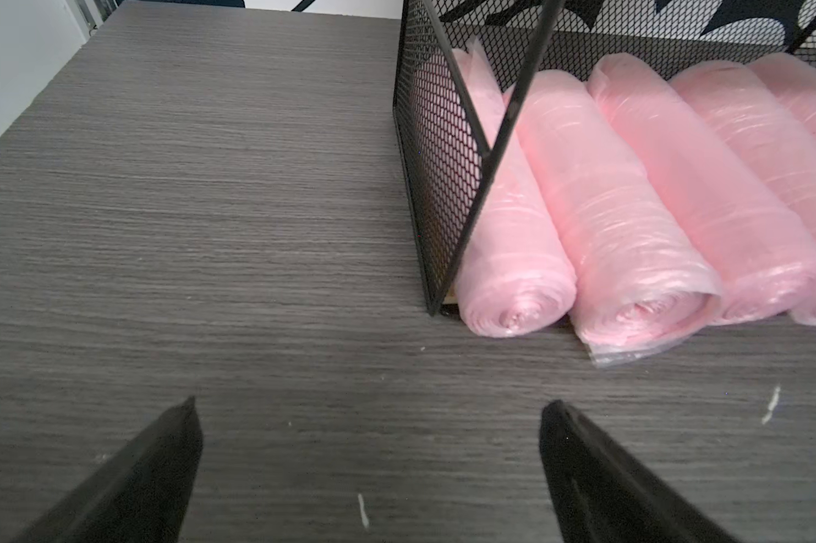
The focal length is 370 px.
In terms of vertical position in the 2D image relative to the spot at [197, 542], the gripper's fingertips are further up.
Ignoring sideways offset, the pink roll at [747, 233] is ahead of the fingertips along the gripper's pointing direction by 67 mm.
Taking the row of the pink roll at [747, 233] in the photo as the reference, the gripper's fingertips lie below it.
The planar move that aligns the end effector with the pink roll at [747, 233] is 154 mm to the right and 17 mm up.
